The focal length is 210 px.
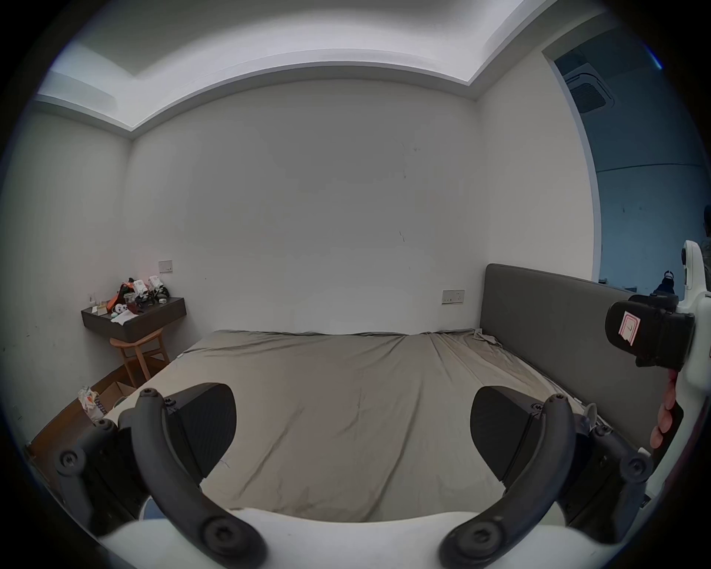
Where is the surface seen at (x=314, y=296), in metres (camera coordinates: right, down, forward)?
(-0.261, 0.075, 1.327)

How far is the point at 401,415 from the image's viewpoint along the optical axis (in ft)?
2.131

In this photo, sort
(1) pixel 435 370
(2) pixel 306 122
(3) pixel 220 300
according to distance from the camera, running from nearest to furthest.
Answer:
(1) pixel 435 370, (2) pixel 306 122, (3) pixel 220 300

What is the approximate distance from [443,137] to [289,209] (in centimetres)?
117.2

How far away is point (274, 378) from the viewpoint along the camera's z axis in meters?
0.852

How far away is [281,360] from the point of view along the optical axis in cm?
101.0

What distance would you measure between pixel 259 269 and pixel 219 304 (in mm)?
421

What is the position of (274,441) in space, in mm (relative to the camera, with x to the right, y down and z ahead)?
(-253, 487, 508)

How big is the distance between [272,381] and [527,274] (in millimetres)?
1399

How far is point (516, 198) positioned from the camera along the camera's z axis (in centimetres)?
98.9

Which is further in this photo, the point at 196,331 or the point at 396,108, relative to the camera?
the point at 196,331

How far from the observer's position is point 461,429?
54.5cm

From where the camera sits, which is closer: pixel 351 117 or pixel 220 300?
pixel 351 117

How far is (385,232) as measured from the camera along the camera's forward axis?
1273 millimetres

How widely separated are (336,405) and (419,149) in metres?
1.517

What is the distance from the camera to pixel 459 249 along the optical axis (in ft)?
4.318

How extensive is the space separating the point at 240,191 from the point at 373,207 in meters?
0.885

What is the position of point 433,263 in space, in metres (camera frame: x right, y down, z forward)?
(0.509, -0.140, 1.326)

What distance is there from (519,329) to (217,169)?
85.89 inches

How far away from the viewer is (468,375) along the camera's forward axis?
860mm

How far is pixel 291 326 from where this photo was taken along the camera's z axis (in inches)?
53.44

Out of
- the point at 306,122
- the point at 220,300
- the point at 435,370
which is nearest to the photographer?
the point at 435,370
